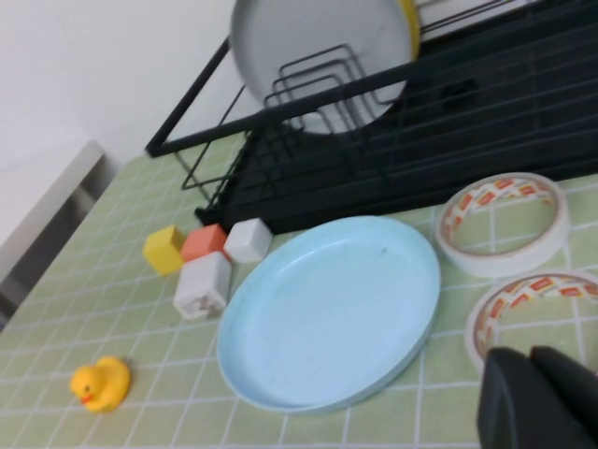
### Suppose a bug flipped the camera feed horizontally. Would the yellow duck then show up to the left or right of the white block at (249, 236)?
right

### True or false: from the camera, it is false that the orange block at (204, 240) is left of the yellow duck?
true

### Trimming one side off the image so that the orange block at (204, 240) is cut out, which side goes, the left or right?
left

